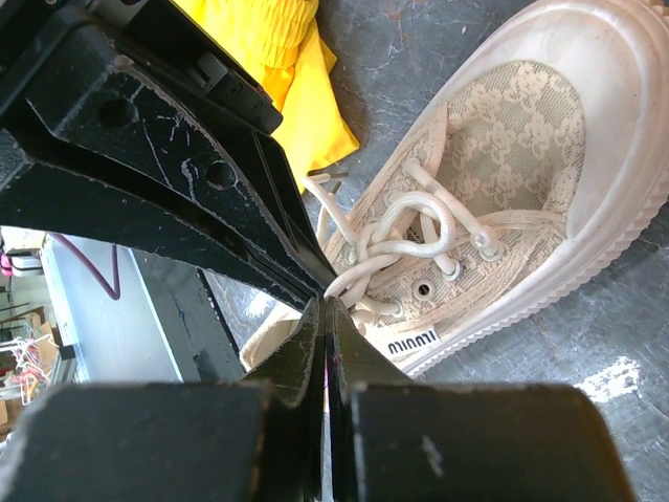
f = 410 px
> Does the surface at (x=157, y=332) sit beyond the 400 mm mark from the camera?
yes
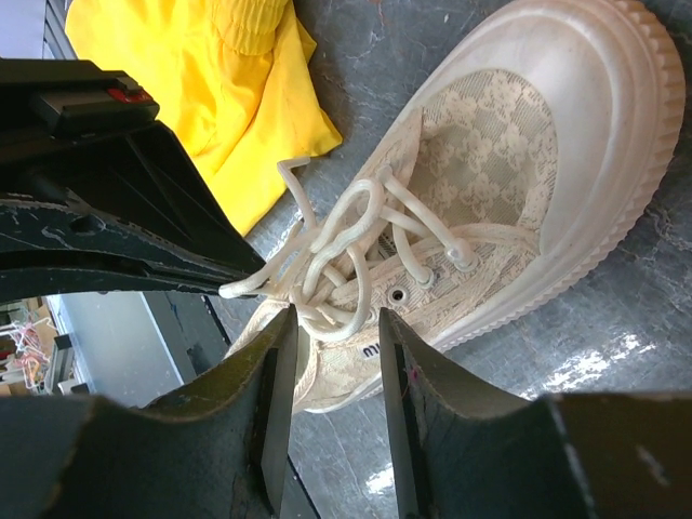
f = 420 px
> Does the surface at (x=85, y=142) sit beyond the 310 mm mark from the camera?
no
